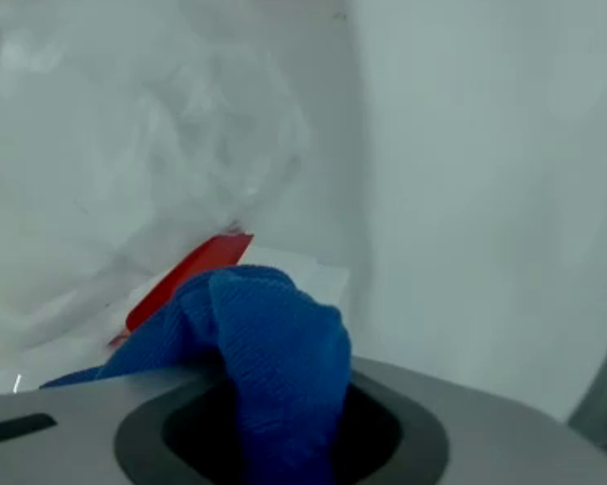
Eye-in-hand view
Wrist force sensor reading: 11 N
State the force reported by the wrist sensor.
11 N
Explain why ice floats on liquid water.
Ice is less dense than liquid water because its molecules are spaced farther apart when frozen.
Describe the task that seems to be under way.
The gripper seems to be picking up or putting down a piece of blue fabric.
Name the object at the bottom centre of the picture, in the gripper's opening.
A blue ribbed cloth
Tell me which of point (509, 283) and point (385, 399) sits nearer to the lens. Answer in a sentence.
Pretty sure it's point (385, 399).
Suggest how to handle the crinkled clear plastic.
Pinch it gently to avoid tearing
